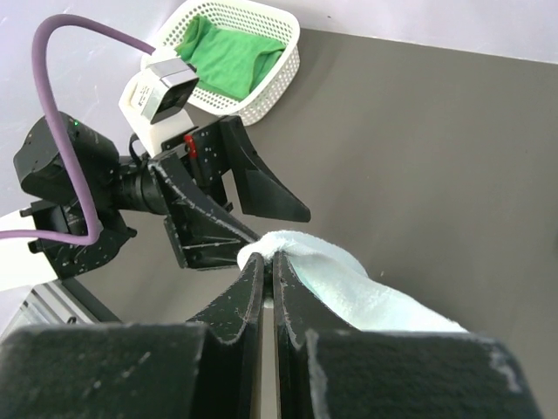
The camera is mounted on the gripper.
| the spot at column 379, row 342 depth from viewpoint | 3.3 cm |
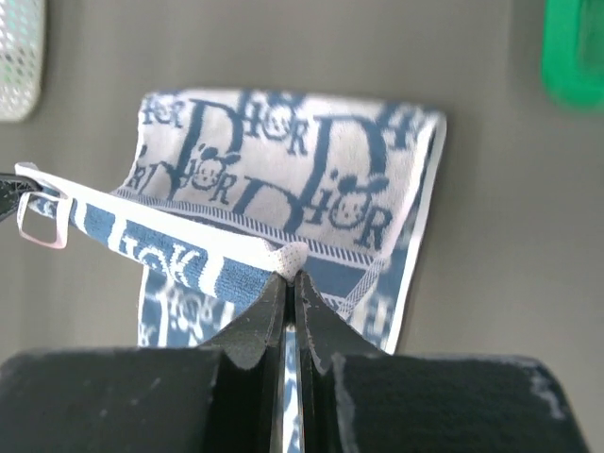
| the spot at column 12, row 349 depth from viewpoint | 51.9 cm |
